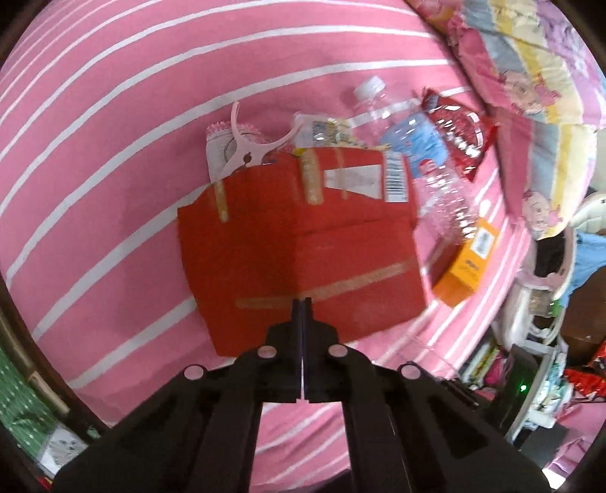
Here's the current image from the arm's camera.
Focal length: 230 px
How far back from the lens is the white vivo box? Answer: Can't see any white vivo box
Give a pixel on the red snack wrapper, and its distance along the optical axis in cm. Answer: (458, 133), 22.6 cm
